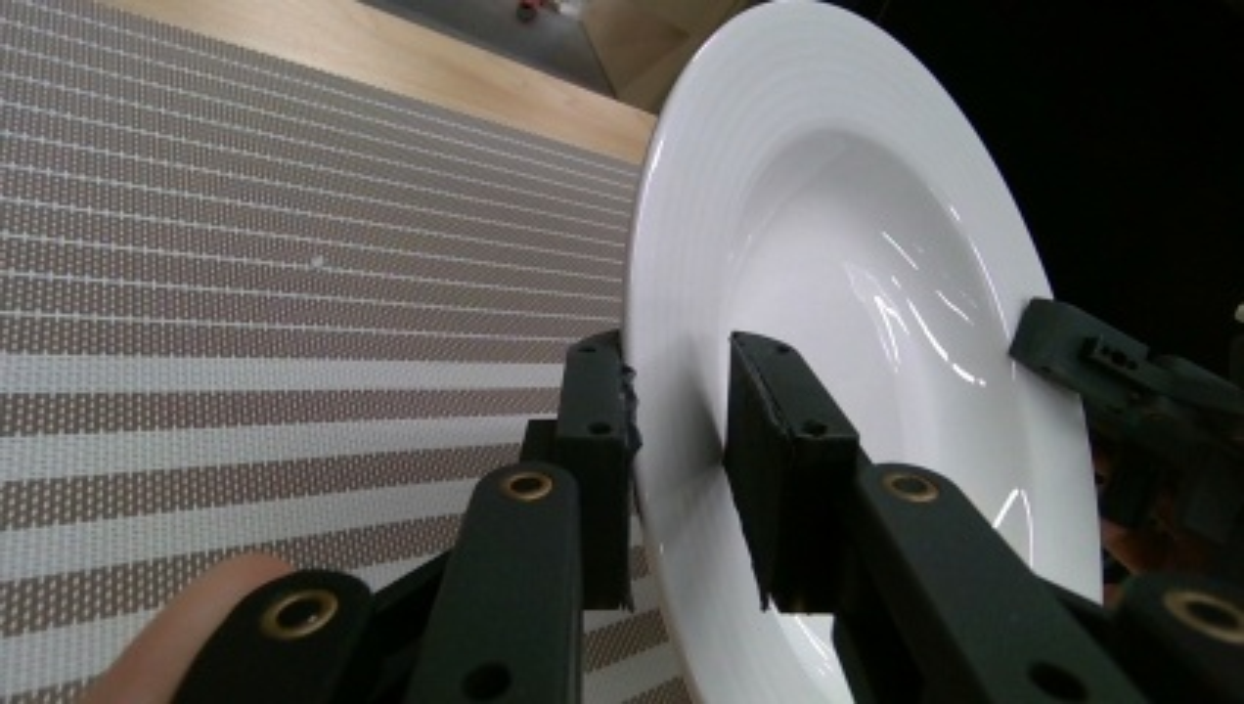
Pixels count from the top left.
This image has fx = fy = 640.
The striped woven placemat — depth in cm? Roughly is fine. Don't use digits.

Twenty centimetres

